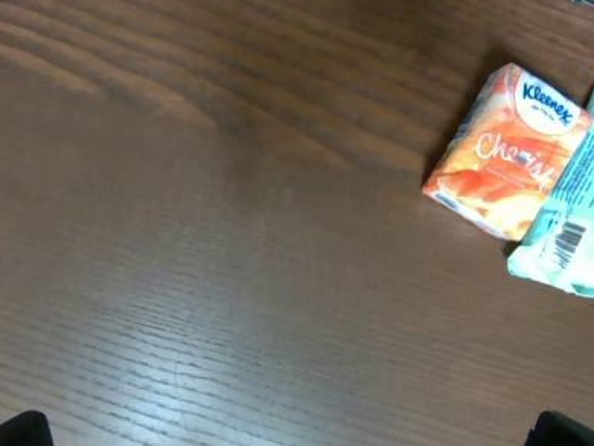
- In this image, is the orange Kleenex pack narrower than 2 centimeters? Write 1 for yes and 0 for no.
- 0
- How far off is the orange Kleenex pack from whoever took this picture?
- 24.0 centimeters
